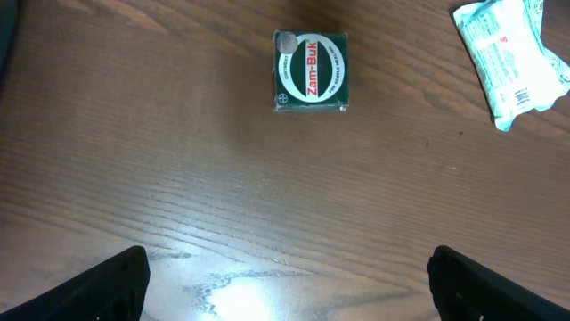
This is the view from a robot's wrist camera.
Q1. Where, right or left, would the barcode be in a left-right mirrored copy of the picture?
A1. left

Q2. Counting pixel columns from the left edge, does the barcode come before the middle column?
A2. no

